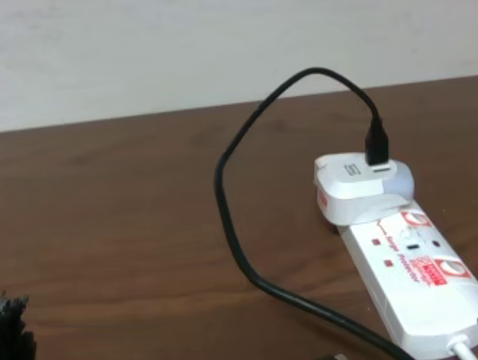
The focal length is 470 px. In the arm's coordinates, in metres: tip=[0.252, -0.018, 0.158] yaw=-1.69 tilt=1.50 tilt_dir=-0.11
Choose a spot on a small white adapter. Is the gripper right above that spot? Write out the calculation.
Small white adapter: pixel (349, 183)
Spot straight below the gripper: below the picture
Error right in the picture ≈ 0.066 m
Error up in the picture ≈ 0.229 m
Picture right, in the arm's axes = (cos(yaw), sin(yaw)) = (cos(-1.69), sin(-1.69)) = (-0.119, -0.993)
Picture up, in the arm's axes = (-sin(yaw), cos(yaw)) = (0.993, -0.119)
Move = error right × picture right + error up × picture up = 0.066 × (-0.119, -0.993) + 0.229 × (0.993, -0.119) = (0.220, -0.093) m
Target = tip + move = (0.252, -0.018) + (0.220, -0.093) = (0.472, -0.111) m
Length of the move = √(0.220² + (-0.093)²) = 0.239 m
Lined up (within 0.02 m)? 0.239 ≥ 0.02, so no
